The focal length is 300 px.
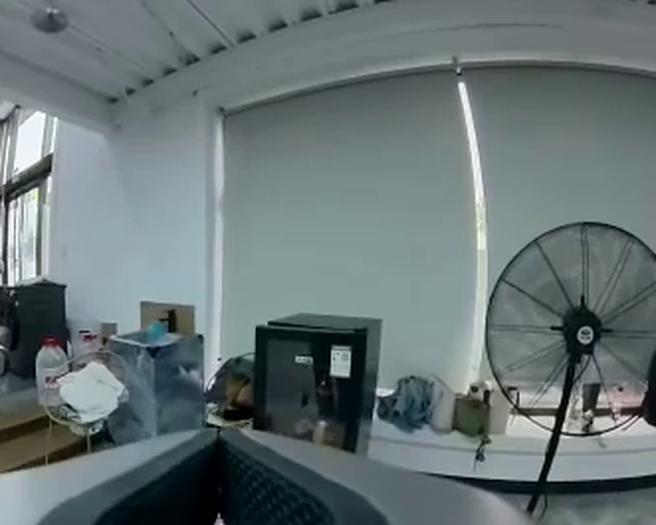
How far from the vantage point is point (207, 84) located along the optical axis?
1.981 m

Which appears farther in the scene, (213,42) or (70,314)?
(70,314)

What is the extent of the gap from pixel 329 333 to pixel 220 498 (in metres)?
0.950

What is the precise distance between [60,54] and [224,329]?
2.501 m

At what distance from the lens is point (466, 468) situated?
158.4 cm

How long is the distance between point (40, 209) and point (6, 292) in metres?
2.248

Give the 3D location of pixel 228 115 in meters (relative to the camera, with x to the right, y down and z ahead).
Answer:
(-0.725, -1.203, 2.224)

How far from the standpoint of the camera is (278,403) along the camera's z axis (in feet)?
3.442

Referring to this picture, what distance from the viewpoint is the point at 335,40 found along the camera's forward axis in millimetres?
1767

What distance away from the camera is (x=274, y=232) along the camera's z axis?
6.919ft

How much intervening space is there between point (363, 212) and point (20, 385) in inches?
121.62

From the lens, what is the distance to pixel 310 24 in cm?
179.9

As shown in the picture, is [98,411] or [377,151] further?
[377,151]

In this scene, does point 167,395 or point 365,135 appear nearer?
point 167,395

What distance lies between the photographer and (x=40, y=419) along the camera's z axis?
1.303 metres

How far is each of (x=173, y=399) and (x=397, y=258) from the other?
5.514ft

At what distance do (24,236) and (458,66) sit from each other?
581.6 centimetres

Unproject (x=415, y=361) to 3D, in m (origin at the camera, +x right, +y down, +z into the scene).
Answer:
(0.566, 0.602, 1.913)

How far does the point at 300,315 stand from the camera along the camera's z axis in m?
1.367

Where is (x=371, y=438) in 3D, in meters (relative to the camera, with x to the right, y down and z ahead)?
(0.317, 1.037, 1.715)

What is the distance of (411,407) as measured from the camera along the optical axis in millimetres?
1693
